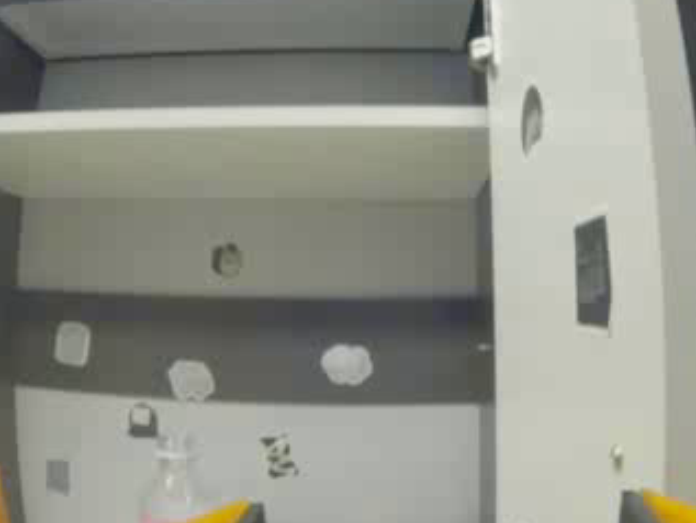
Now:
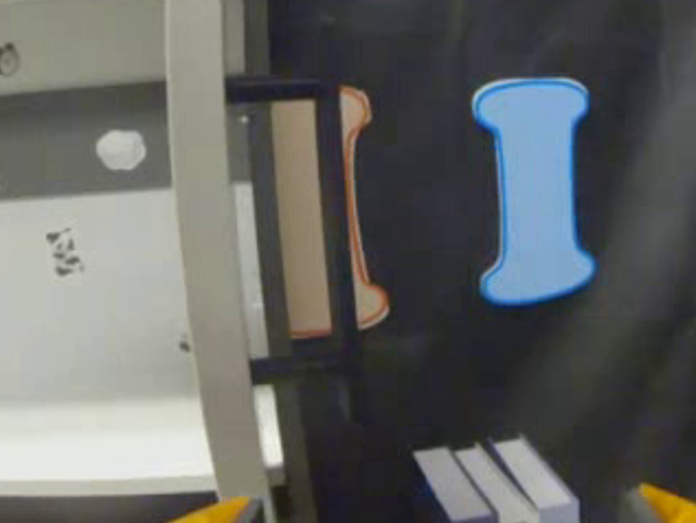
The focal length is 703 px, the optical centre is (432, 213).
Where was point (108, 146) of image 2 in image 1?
[334, 359]
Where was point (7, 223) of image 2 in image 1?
[220, 421]
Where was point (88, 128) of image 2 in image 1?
[313, 340]
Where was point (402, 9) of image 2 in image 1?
hidden
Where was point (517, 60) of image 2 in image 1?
out of view
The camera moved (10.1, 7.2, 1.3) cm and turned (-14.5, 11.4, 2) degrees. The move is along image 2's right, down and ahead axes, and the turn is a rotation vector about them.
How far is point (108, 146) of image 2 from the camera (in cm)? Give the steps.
Same point in image 1: (334, 359)
Lens distortion: too large to triangulate
Depth by eye: about 66.6 cm
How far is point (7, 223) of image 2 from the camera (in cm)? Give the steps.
Same point in image 1: (220, 421)
Lens distortion: too large to triangulate
Depth by eye: about 64.3 cm
